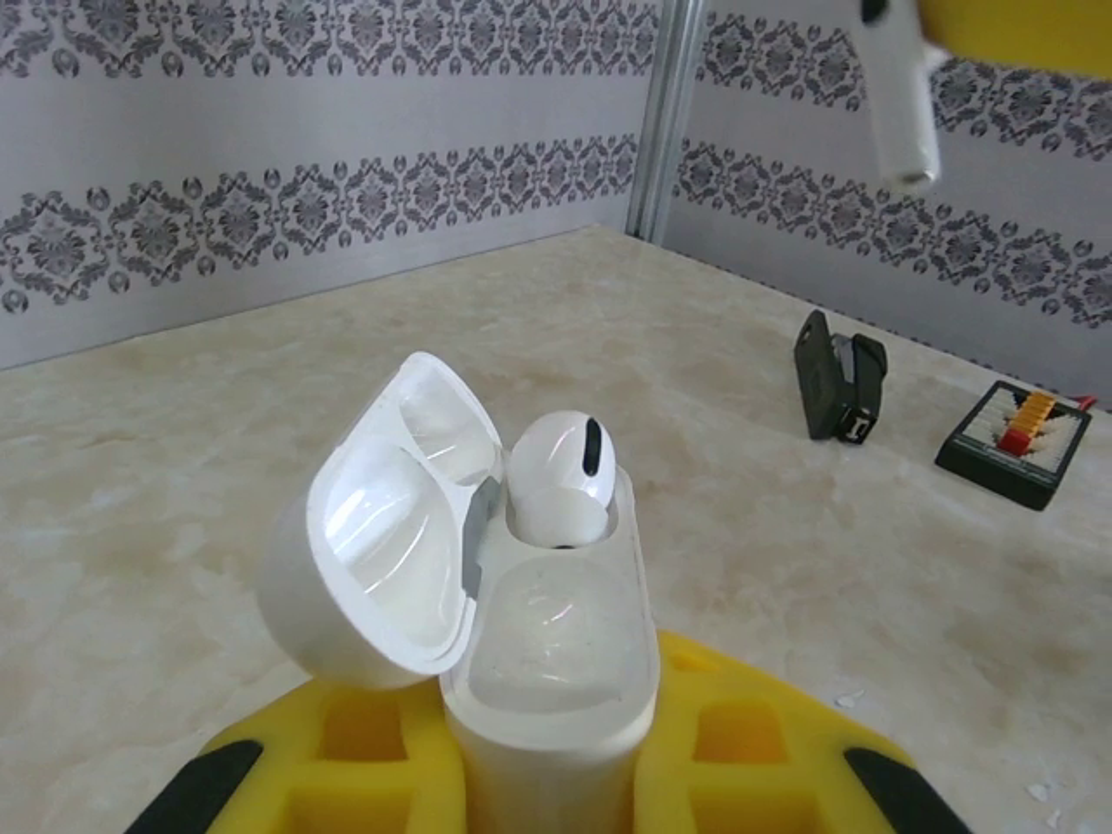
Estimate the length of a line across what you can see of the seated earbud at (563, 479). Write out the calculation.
Physical span ≈ 1.4 cm
Opposite edges: (508, 479), (614, 479)
Apparent span = 614 - 508 = 106 px
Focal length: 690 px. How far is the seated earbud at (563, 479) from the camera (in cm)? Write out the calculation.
Depth = focal length · physical span / apparent span = 690 · 1.4 / 106 = 9.1 cm
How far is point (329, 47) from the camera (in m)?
0.500
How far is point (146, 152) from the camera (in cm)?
44.1
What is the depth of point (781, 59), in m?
0.714
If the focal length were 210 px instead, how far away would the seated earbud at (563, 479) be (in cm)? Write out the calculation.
Depth = focal length · physical span / apparent span = 210 · 1.4 / 106 = 2.8 cm
